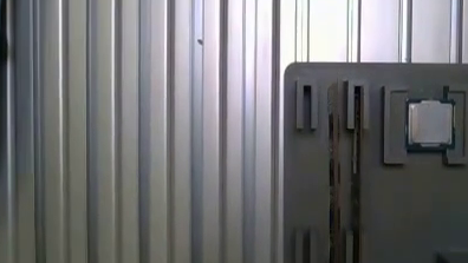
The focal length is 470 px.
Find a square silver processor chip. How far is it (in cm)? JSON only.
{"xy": [429, 117], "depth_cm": 33.7}
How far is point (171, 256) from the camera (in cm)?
35.6
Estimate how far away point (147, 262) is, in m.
0.355
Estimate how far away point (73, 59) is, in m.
0.348
